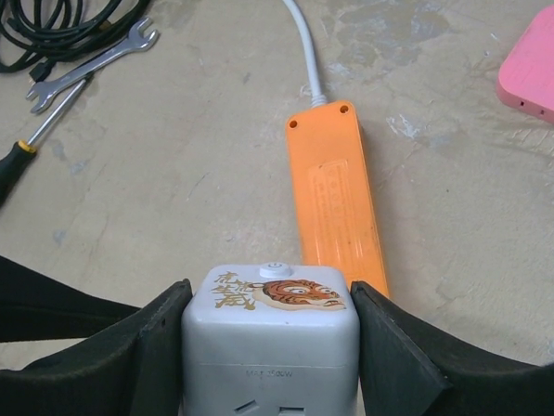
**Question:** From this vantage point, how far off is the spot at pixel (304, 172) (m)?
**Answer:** About 0.270 m.

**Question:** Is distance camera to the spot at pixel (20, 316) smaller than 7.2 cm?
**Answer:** No

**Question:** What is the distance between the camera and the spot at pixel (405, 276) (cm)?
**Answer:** Estimated at 26.0 cm.

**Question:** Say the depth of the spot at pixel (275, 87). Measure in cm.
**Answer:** 32.9 cm from the camera.

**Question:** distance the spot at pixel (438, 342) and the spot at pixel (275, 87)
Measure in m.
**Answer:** Roughly 0.276 m.

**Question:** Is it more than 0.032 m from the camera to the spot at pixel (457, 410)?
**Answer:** Yes

